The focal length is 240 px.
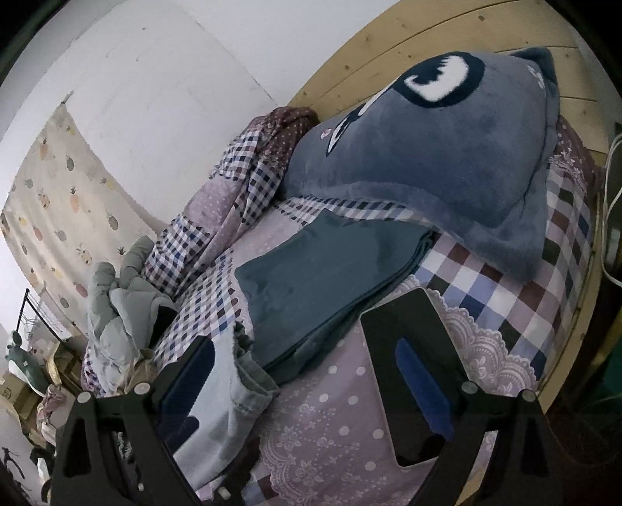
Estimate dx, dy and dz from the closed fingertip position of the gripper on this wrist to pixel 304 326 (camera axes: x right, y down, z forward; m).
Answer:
(-0.003, 0.028, 0.137)

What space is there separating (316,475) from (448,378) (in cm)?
16.6

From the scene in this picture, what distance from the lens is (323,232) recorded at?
47.2cm

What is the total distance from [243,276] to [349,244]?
0.257 metres

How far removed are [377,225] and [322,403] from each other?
0.764 ft

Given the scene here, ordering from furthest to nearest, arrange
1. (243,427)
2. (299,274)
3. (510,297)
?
(299,274)
(243,427)
(510,297)

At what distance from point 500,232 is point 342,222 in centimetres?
32.2

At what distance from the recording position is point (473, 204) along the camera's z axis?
187 mm

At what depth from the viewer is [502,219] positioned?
170 millimetres

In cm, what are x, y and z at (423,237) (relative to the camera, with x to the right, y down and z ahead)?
(13.8, -3.8, 25.5)

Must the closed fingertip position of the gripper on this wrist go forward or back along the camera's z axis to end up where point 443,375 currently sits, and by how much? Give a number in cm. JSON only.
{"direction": "back", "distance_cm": 5.9}

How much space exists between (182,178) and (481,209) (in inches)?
56.48

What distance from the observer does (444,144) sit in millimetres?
188

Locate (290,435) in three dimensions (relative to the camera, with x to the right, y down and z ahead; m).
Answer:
(-0.015, 0.159, 0.189)

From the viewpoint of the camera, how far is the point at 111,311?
0.647 metres

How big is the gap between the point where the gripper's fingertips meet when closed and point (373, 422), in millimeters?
115

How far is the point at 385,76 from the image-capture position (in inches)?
18.69

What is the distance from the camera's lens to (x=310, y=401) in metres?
0.209

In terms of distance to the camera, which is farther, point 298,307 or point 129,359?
point 129,359

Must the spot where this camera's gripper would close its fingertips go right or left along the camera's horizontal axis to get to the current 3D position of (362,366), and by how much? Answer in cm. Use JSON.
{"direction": "right", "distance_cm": 5.3}

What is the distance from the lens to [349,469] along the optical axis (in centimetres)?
14.3

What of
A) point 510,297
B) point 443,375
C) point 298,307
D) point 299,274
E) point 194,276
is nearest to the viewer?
point 443,375

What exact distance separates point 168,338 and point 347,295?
632mm

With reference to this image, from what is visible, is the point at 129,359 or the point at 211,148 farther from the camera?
the point at 211,148

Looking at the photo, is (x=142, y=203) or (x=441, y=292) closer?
(x=441, y=292)

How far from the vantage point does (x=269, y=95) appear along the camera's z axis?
3.905ft

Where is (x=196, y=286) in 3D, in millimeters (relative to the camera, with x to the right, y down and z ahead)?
(-427, 65, 864)
